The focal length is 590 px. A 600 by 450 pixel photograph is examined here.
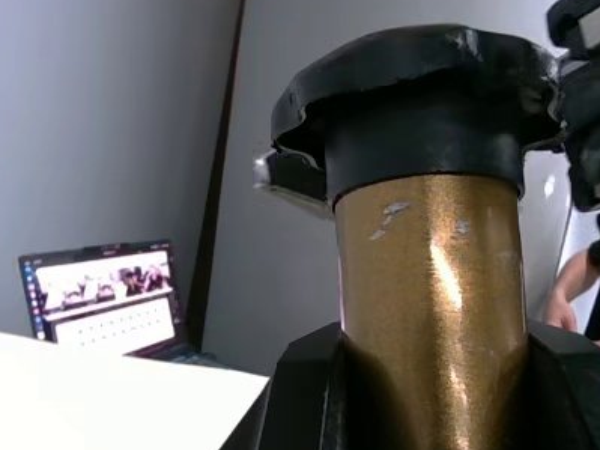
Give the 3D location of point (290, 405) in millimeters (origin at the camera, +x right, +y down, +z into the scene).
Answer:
(-1, 21, 70)

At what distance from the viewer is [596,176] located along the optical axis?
0.368 feet

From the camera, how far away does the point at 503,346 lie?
0.246ft

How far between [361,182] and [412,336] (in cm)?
2.2

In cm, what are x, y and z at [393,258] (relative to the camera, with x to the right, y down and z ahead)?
(1.2, 0.4, 7.8)

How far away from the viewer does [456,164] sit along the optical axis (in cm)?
7.8

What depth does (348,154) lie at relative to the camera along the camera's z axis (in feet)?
0.274

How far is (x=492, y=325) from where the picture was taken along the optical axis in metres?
0.076

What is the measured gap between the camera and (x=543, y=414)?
0.071 metres

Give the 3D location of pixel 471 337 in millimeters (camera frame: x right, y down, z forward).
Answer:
(22, 15, 74)

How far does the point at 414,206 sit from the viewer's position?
0.077m

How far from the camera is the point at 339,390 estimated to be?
76 millimetres

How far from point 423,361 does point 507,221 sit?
0.076 feet

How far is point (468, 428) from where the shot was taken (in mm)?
71

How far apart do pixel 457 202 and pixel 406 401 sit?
0.027m

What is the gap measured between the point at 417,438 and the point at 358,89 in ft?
0.149

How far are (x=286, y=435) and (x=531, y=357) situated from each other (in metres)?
0.037
